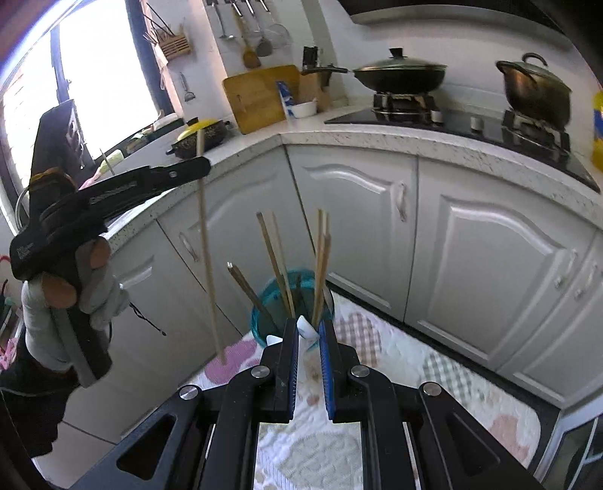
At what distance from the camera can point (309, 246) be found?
3.311 feet

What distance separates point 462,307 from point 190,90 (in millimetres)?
1442

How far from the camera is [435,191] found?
0.443 meters

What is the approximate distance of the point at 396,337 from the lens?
37.2 centimetres

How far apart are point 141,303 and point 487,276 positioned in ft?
3.138

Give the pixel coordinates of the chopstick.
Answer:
(208, 264)

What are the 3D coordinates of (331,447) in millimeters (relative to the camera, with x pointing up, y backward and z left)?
(-266, -268, -41)

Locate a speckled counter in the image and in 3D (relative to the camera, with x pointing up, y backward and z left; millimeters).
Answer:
(377, 139), at (284, -441, -162)

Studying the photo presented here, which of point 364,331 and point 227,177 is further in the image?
point 227,177

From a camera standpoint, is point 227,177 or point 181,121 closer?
point 227,177

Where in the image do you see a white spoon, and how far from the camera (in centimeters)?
[306,330], 13.2 centimeters

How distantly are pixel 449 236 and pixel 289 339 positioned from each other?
53.6cm

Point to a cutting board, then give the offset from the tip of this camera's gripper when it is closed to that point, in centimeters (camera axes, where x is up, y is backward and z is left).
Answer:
(260, 98), offset (77.6, -67.4, 19.0)

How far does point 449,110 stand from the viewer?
58.4 cm

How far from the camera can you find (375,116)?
54.6cm

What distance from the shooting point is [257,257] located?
83.6 cm

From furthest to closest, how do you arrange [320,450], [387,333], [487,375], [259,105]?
1. [259,105]
2. [487,375]
3. [387,333]
4. [320,450]

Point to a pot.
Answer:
(535, 90)

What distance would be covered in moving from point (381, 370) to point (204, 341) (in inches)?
26.97

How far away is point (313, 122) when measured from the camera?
2.195 ft

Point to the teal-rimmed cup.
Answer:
(264, 315)

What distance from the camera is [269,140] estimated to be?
2.093ft

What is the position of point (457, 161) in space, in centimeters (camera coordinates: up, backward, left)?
(20.2, -33.8, -29.1)
